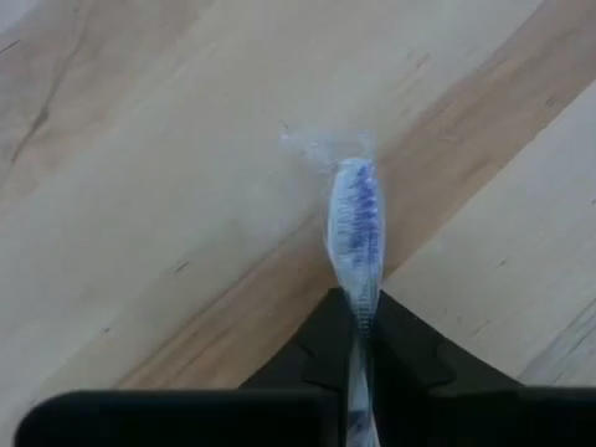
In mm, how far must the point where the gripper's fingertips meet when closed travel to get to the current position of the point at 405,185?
33

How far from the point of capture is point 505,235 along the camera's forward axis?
106mm

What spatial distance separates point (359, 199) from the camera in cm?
10.5

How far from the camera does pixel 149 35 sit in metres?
0.12

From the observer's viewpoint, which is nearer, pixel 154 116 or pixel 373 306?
pixel 373 306

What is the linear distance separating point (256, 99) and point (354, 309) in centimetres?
6.3

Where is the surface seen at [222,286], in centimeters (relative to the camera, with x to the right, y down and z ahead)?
(-2.0, 1.7, 10.9)

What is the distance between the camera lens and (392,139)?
110mm

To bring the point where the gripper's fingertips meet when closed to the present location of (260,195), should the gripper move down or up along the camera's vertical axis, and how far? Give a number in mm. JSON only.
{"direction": "up", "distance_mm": 28}

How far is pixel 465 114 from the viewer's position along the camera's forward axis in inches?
4.32

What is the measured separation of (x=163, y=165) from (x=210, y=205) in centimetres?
1.7

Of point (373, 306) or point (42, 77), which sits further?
point (42, 77)

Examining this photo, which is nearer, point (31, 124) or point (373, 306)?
point (373, 306)

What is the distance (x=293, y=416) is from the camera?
0.04 m

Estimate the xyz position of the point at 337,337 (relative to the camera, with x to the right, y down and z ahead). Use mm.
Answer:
(7, 21, 75)

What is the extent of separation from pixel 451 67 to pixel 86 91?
103 millimetres

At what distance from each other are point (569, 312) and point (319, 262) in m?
0.07

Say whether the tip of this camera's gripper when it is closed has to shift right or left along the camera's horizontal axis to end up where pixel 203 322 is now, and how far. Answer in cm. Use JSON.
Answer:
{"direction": "left", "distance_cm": 4.1}

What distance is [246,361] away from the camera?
0.11m

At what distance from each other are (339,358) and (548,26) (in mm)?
111

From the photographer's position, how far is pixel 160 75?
11.6 centimetres

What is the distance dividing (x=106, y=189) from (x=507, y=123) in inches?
4.43

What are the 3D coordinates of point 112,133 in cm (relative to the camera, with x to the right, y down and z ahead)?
(-5.1, -2.5, 11.5)

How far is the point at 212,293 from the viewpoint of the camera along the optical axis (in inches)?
4.28

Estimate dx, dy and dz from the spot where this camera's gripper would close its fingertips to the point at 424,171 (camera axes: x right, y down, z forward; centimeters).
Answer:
(1.8, -3.4, 0.0)
